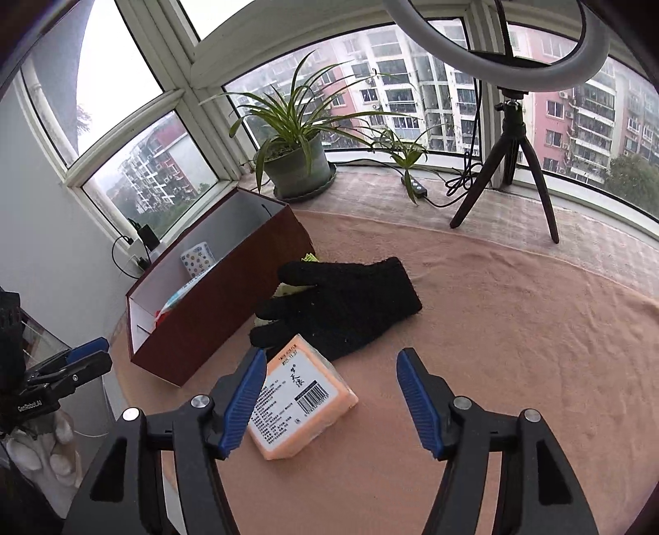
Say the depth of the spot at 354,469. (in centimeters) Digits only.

20.3

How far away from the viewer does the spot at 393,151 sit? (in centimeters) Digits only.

38.5

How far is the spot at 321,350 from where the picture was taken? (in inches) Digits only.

10.9

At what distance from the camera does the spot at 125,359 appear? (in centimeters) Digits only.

41.2

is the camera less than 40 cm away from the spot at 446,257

Yes

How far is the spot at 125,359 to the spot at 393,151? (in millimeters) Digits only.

688

